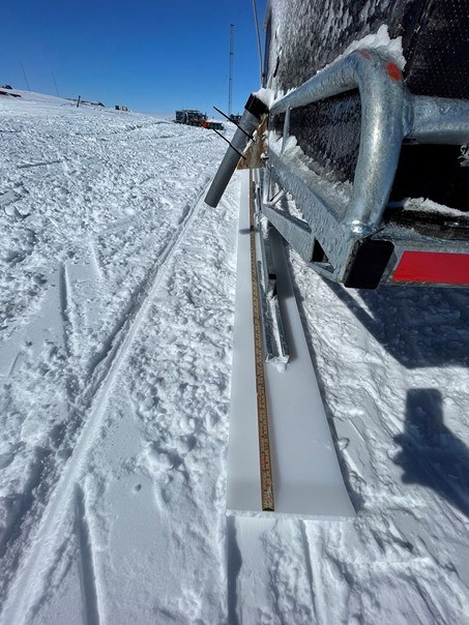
The metal pipe at <235, 149>: how wide?
Probably around 0.06 m.
What's the range from the camera to the metal pipe at <235, 149>?
It's about 1.62 m away.
